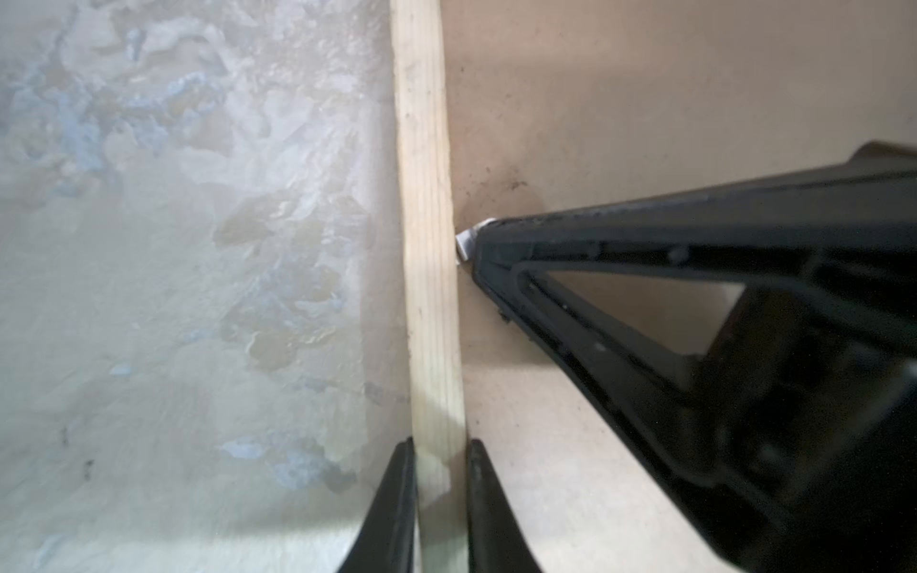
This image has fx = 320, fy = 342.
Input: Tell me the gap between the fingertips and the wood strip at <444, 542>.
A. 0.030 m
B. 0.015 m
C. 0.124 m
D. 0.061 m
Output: A.
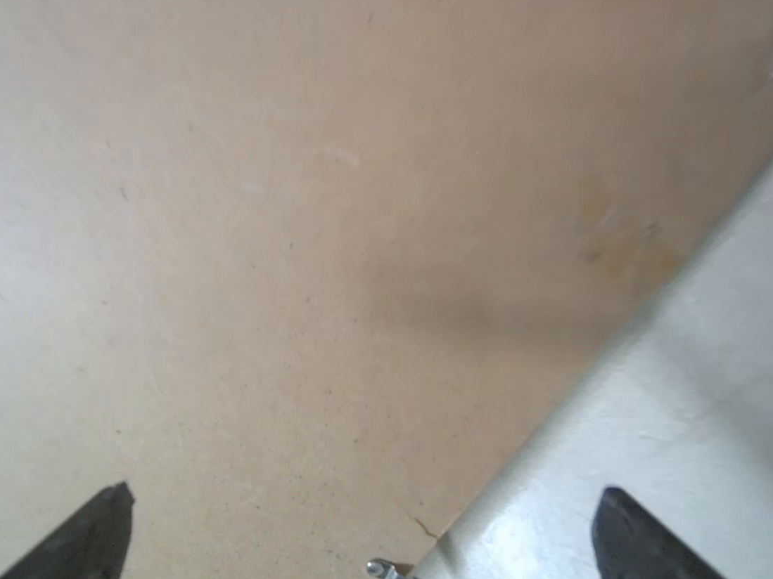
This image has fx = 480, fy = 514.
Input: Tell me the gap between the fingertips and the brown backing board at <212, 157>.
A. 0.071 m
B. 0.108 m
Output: B.
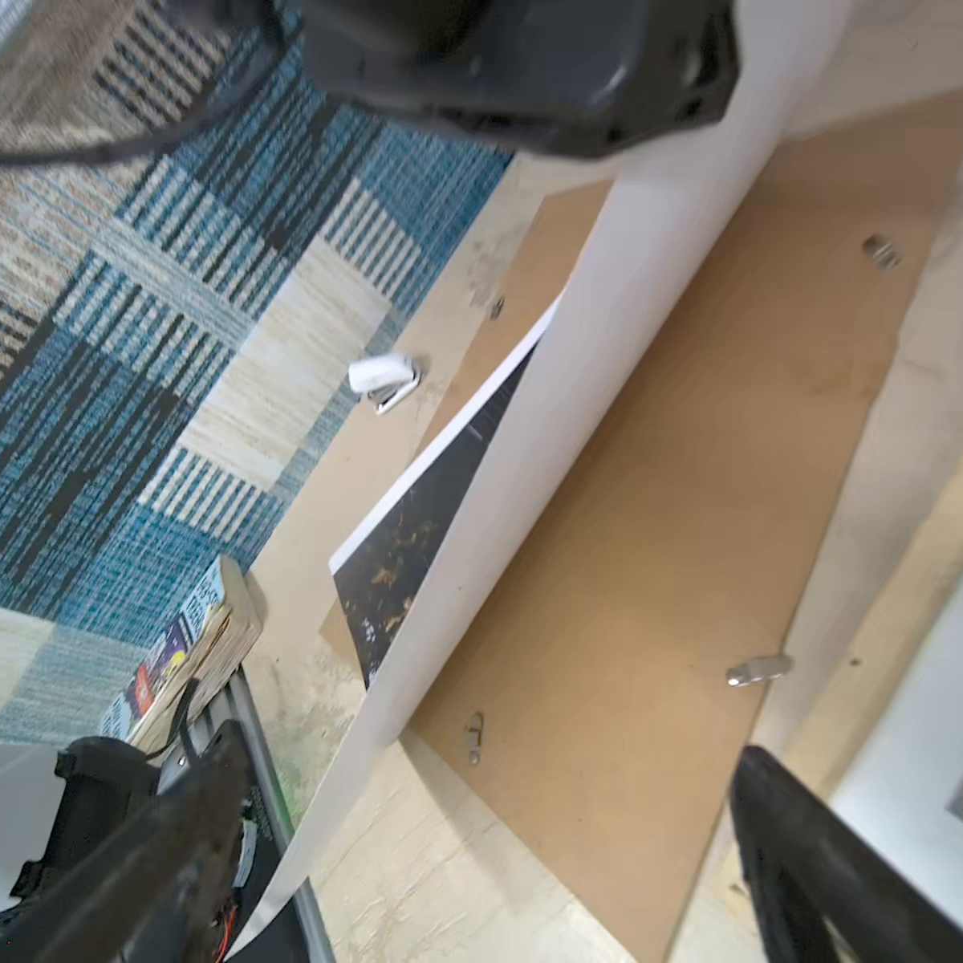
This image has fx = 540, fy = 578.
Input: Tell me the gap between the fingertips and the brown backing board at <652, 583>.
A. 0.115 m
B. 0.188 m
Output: B.
